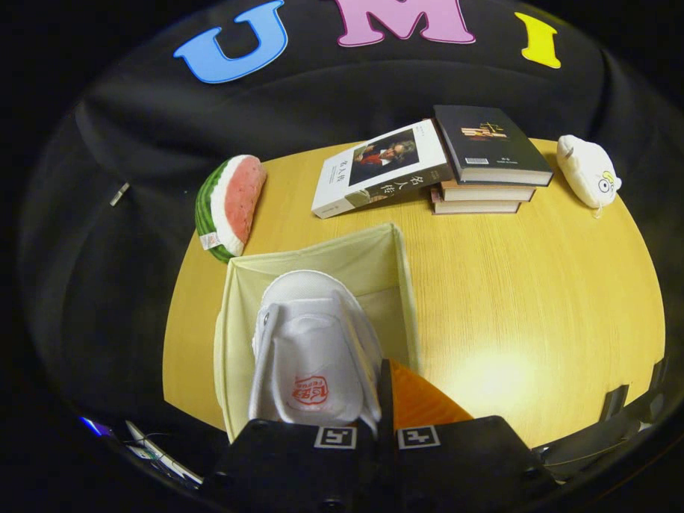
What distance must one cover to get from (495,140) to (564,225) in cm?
23.5

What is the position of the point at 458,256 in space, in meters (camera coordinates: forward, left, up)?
(0.373, -0.191, 0.001)

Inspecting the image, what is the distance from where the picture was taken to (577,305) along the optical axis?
25.4cm

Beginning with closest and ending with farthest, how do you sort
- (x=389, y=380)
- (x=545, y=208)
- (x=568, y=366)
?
(x=389, y=380) → (x=568, y=366) → (x=545, y=208)

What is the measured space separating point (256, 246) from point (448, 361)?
1.465 ft

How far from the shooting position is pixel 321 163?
1.965ft

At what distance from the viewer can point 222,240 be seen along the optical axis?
0.463m

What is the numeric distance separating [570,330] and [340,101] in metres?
0.771

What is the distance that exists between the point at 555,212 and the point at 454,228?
0.233 m

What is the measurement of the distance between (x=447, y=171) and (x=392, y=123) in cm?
38.7

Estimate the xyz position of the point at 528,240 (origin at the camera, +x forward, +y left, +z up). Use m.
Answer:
(0.342, -0.325, 0.038)

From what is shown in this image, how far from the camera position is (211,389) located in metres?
0.380

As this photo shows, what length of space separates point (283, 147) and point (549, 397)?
90.9 centimetres

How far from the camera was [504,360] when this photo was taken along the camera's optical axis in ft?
0.877

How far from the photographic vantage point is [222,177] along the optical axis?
18.20 inches

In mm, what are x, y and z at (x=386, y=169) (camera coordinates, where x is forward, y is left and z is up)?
(388, -71, 171)

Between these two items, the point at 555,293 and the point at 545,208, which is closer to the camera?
the point at 555,293

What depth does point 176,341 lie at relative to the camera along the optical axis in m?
0.466

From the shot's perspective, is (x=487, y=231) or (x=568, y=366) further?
(x=487, y=231)

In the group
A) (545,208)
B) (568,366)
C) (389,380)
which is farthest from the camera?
(545,208)

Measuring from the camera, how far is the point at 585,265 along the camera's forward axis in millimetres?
276

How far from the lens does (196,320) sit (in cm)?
47.5

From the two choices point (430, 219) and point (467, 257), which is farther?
point (430, 219)
